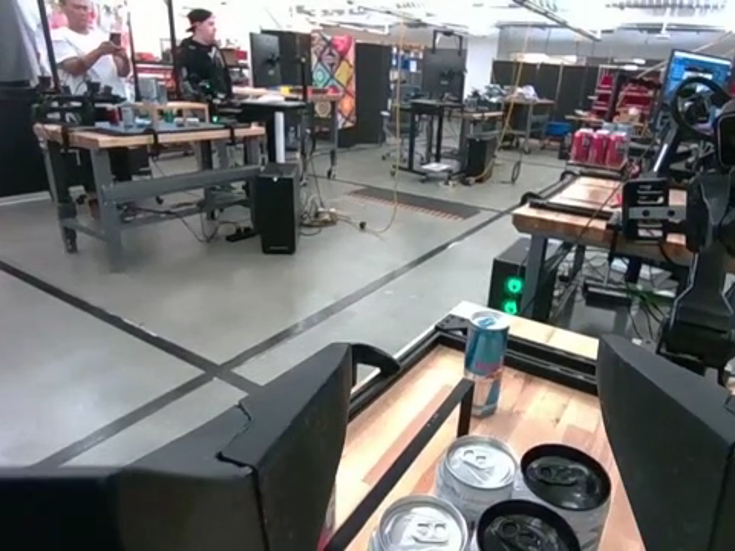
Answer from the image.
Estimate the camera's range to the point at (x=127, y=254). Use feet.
13
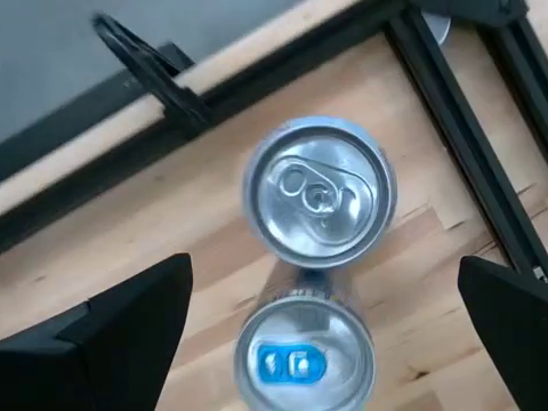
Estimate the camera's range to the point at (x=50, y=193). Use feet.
1
